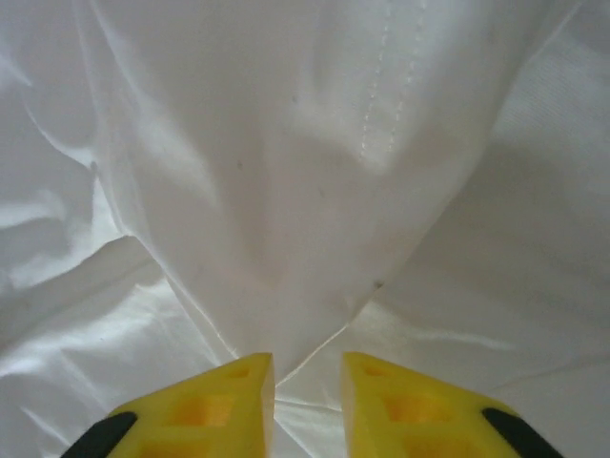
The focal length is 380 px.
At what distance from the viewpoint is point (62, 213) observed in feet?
0.747

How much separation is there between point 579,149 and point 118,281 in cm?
22.0

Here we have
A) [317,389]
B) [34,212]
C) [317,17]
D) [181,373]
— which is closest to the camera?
[317,17]

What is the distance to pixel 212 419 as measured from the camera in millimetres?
73

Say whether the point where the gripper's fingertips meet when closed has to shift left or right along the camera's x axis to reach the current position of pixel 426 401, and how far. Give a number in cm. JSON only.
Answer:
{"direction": "right", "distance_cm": 2.2}

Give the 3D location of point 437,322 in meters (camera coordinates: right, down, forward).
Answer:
(0.047, 0.031, 0.127)

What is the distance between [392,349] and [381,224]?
51mm

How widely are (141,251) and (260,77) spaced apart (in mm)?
111

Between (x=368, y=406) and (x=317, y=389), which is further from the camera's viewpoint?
(x=317, y=389)

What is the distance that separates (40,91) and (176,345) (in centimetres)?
15.9

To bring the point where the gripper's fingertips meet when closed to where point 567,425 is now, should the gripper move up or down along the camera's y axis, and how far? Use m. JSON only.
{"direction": "down", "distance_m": 0.025}

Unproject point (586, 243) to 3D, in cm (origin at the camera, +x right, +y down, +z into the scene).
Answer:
(7.6, 0.4, 9.9)

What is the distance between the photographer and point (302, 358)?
149 mm

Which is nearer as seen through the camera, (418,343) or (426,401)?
(426,401)

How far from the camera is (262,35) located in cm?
12.7

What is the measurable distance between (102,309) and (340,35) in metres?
0.211

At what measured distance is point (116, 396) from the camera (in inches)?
10.35

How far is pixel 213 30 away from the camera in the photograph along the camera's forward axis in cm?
13.6

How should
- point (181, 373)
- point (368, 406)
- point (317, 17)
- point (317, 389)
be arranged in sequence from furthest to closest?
point (181, 373), point (317, 389), point (317, 17), point (368, 406)

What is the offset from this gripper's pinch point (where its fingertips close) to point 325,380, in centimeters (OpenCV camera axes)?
(0.9, 2.9, 6.7)

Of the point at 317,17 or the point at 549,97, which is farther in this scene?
the point at 317,17

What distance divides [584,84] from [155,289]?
19.5 cm

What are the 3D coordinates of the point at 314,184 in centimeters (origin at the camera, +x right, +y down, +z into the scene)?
(0.5, -1.6, 13.1)

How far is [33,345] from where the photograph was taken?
12.41 inches

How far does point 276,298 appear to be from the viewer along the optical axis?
149 mm

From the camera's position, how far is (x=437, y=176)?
110 mm

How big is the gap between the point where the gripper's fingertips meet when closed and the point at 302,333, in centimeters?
5.2
